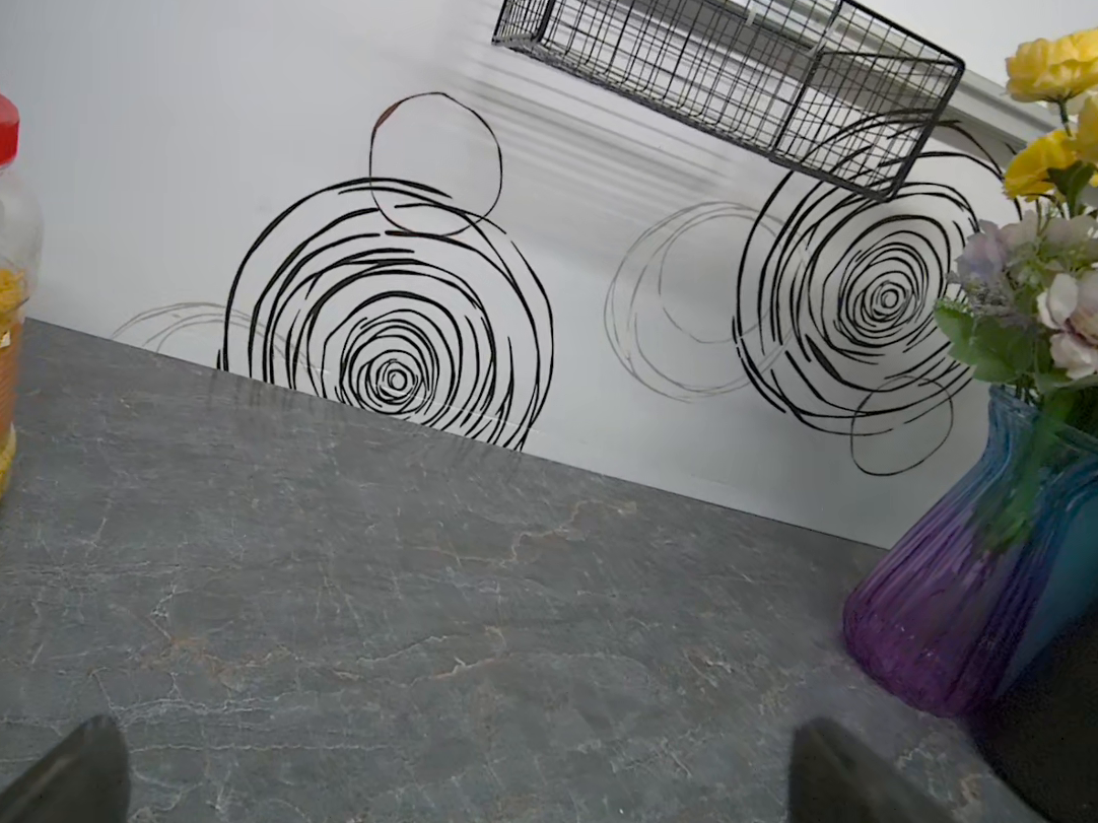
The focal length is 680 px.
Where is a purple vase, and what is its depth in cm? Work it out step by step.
Pixel: (938, 614)
Endpoints: (891, 693), (1069, 428)
Apparent span = sqrt((1069 - 891)**2 + (693 - 428)**2) = 319 px
Real span ~ 21.8 cm
Distance from the camera = focal length * real span / apparent span = 680 * 21.8 / 319 = 46.5 cm
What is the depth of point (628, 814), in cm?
34.0
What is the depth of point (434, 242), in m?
0.624
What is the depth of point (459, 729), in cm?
34.9
